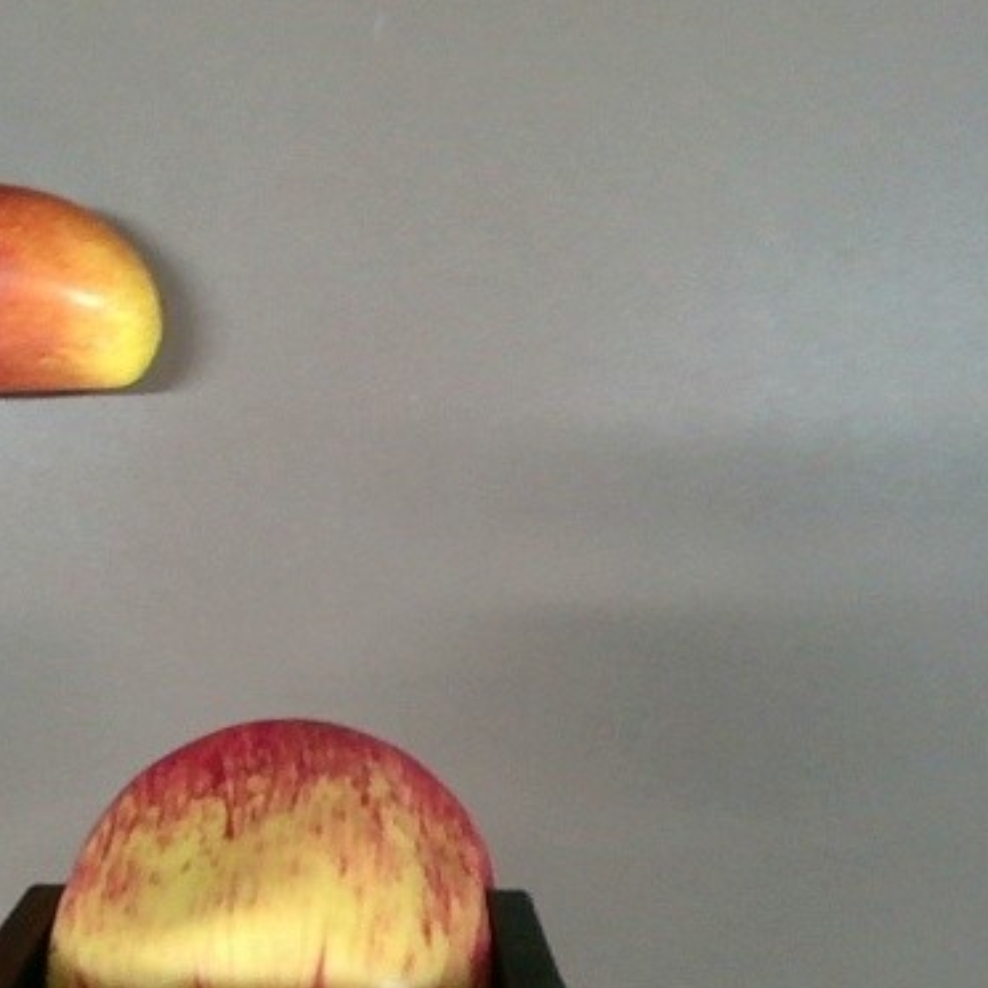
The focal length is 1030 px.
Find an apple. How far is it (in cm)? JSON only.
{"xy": [269, 941], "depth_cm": 12.6}
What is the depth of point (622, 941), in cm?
38.9
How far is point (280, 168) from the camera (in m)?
0.34
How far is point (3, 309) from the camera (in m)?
0.30
